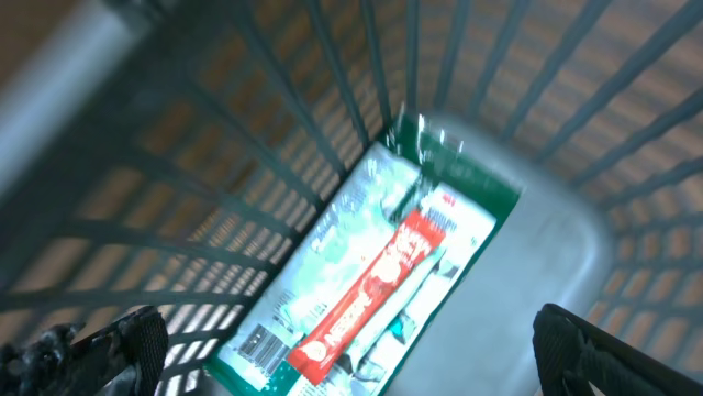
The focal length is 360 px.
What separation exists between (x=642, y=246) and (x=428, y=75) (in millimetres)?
203

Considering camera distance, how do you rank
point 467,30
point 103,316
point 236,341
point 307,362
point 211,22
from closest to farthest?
point 211,22 < point 103,316 < point 467,30 < point 307,362 < point 236,341

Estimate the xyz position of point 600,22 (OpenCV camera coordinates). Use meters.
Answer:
(0.124, -0.088, 0.177)

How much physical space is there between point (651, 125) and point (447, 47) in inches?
5.28

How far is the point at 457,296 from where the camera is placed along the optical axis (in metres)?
0.305

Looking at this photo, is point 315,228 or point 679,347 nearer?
point 679,347

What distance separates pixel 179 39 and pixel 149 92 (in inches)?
0.90

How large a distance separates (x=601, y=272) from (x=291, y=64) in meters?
0.284

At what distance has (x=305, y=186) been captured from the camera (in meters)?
0.275

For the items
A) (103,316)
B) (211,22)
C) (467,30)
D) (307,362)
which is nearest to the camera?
(211,22)

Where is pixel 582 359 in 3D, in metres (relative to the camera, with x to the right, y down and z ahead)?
(0.044, 0.031, 0.068)

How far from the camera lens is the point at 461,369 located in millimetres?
291

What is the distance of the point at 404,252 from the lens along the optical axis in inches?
10.82

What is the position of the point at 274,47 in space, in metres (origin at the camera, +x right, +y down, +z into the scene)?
(-0.037, -0.070, 0.165)

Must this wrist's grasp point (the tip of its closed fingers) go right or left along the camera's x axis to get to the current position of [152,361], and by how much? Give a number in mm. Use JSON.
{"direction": "left", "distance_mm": 48}

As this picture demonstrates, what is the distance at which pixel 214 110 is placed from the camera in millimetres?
161

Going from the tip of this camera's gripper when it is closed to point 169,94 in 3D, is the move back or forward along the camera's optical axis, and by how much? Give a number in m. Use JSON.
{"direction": "forward", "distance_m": 0.043}

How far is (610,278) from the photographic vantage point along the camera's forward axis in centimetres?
27.7

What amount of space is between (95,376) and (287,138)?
165 millimetres

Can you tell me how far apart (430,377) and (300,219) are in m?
0.169

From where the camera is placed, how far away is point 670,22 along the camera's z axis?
0.158m

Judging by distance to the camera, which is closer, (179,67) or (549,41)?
(179,67)

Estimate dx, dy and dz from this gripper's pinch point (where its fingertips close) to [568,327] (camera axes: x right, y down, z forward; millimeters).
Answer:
(47, -7, -21)

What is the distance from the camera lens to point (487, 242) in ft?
1.014

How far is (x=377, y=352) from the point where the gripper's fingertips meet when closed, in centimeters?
21.8

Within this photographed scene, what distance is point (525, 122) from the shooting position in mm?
275

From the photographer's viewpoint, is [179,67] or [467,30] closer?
[179,67]
